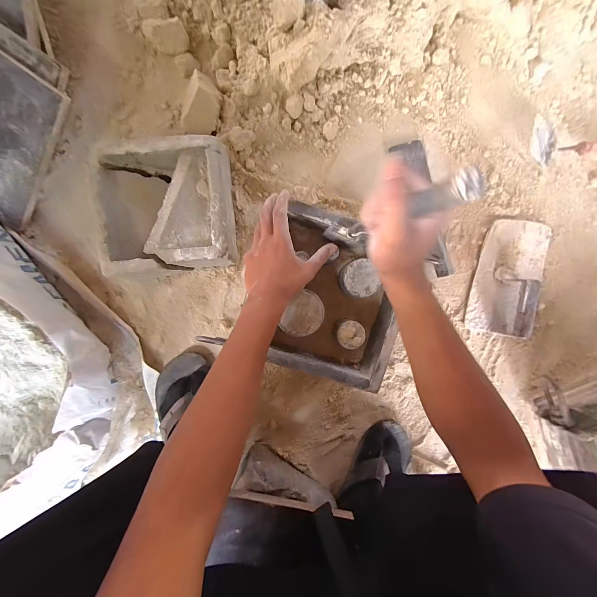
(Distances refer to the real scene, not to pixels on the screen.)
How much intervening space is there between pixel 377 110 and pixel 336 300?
1.205 feet

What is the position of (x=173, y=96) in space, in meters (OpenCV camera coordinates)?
(-0.228, -0.368, 0.498)

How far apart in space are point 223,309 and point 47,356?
11.11 inches

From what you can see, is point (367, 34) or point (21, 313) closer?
point (21, 313)

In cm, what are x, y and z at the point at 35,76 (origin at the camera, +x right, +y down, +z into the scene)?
(-38.9, -32.7, 40.4)

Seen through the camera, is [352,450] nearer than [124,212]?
No

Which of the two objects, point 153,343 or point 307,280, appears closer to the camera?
point 307,280

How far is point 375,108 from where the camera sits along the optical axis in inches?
20.30

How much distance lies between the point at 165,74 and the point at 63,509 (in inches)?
25.61

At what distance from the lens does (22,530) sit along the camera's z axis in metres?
0.233

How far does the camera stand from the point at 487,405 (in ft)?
0.959

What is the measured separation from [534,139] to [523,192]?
0.093 m

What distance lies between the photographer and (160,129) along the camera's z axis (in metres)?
0.502

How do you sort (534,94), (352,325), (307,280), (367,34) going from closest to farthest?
1. (307,280)
2. (352,325)
3. (367,34)
4. (534,94)

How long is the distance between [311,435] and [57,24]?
35.66 inches

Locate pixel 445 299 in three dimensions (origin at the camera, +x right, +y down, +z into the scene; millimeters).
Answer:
(294, 2, 547)

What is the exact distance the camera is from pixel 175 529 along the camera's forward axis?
0.648ft

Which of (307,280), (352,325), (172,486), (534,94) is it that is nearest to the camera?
(172,486)

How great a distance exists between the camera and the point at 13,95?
0.408 m

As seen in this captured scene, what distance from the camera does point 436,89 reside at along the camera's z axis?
1.638 ft

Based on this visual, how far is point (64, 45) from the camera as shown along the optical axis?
49.5cm

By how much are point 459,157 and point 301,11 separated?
14.31 inches

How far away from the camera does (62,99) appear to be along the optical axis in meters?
0.420
